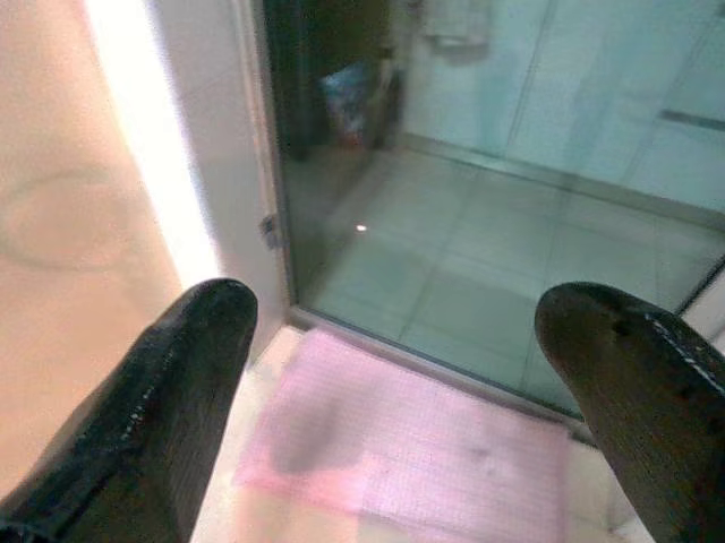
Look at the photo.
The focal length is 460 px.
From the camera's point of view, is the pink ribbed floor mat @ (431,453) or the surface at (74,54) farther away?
The pink ribbed floor mat @ (431,453)
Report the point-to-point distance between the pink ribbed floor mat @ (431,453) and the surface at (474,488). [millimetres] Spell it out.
Eighty-four millimetres
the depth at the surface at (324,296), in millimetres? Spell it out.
Nine hundred fifty-six millimetres
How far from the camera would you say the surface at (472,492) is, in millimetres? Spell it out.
Seven hundred eighteen millimetres
